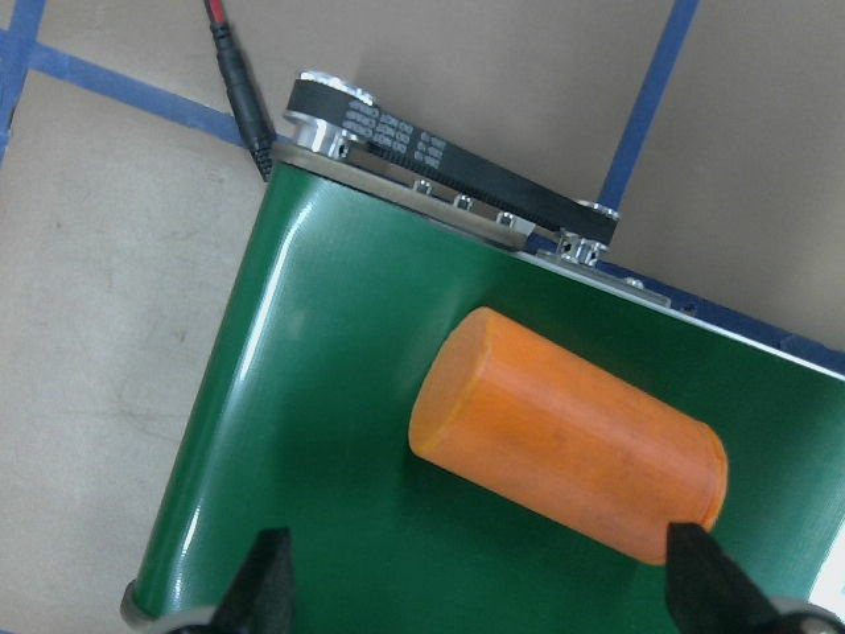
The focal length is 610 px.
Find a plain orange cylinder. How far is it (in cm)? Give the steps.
Pixel: (518, 415)
Edge pixels: (429, 370), (717, 514)
Size in pixels = √((717 - 429)² + (514 - 370)²) = 322 px
Actual size ≈ 8.9 cm
Distance from the camera = focal length · actual size / size in pixels = 610 · 8.9 / 322 = 16.9 cm
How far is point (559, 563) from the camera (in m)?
0.21
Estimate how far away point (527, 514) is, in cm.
20.4
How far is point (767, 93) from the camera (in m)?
0.27
